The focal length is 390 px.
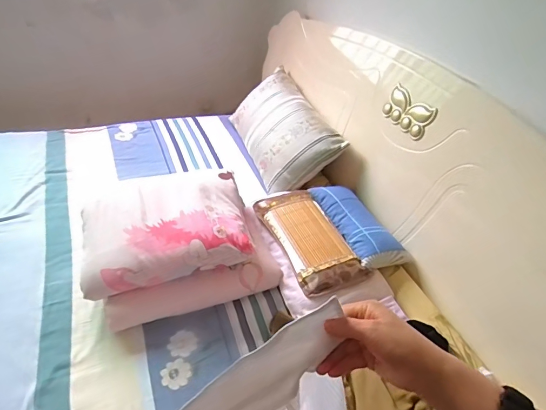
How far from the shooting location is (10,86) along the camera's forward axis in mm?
2173

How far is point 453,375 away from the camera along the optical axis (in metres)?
0.348

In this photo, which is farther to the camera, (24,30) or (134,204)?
(24,30)

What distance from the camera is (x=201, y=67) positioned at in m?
2.611

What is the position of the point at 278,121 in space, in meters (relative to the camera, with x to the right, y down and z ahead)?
(0.023, -0.339, 1.579)

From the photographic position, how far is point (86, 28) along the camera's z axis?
7.040 ft

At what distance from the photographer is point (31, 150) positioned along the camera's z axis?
156.8cm

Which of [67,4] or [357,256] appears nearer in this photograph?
[357,256]

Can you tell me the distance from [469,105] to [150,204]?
93.6cm

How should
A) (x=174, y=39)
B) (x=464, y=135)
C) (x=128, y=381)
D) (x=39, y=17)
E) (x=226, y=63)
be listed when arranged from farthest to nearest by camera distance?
(x=226, y=63), (x=174, y=39), (x=39, y=17), (x=464, y=135), (x=128, y=381)

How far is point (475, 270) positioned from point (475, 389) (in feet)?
2.891

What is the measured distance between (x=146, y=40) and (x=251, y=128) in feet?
3.604

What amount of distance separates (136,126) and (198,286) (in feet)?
3.320

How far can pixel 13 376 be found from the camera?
89.4 centimetres

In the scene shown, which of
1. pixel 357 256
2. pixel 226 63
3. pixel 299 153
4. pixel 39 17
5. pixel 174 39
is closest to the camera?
pixel 357 256

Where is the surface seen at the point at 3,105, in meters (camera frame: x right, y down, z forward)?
(-1.532, -0.567, 2.197)

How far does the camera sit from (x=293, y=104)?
1579 mm

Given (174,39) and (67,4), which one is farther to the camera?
(174,39)

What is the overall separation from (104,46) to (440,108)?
1.934 metres

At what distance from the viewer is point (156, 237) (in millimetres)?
1045

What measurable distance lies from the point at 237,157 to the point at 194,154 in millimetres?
189

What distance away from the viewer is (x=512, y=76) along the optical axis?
42.81 inches

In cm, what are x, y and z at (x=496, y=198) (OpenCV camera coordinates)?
(57.6, -1.6, 99.5)
